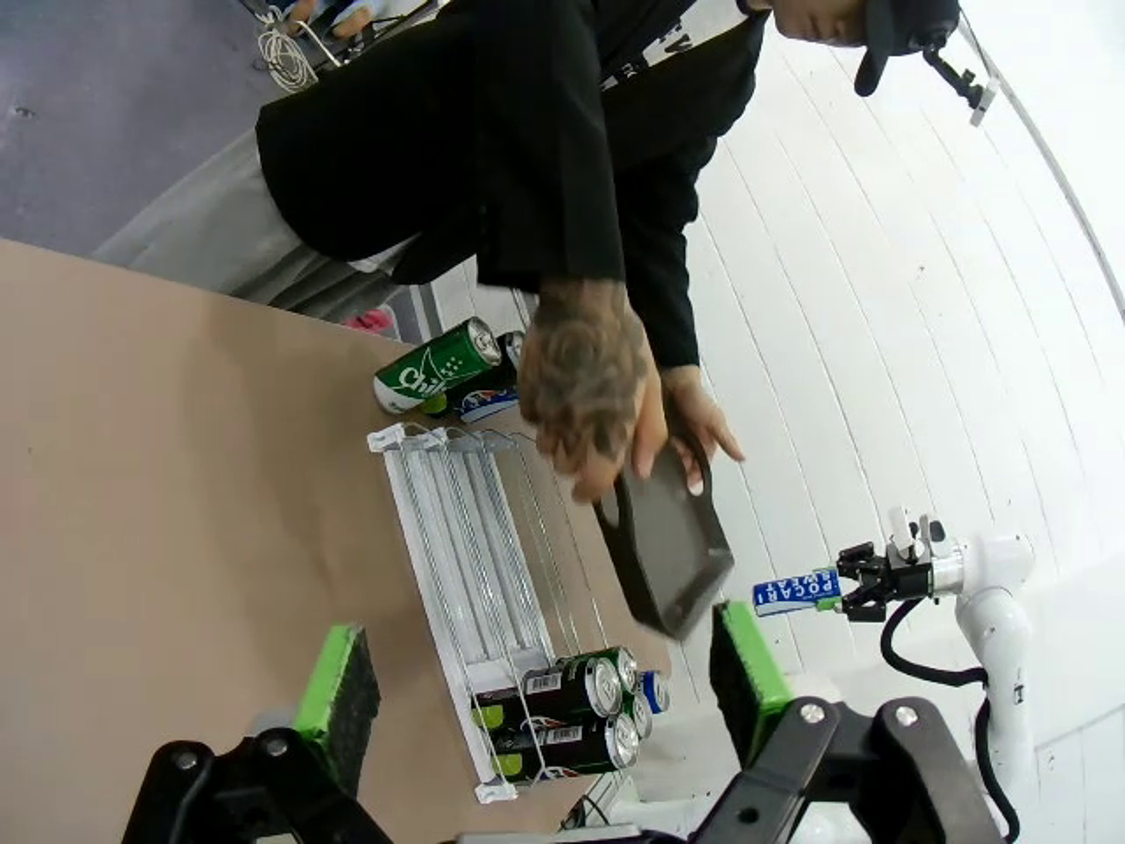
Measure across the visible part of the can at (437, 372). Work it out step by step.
Actual size ~ 4.9 cm
Opposite edges: (422, 344), (447, 389)
Apparent size = sqrt((447 - 422)**2 + (389 - 344)**2) = 51 px
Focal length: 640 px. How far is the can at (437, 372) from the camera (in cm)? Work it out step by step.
Depth = focal length * actual size / apparent size = 640 * 4.9 / 51 = 61.5 cm
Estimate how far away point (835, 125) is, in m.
2.010
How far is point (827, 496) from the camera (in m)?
1.944
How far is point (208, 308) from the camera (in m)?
0.452
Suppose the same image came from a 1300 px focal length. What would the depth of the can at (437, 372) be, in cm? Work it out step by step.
Depth = focal length * actual size / apparent size = 1300 * 4.9 / 51 = 124.9 cm
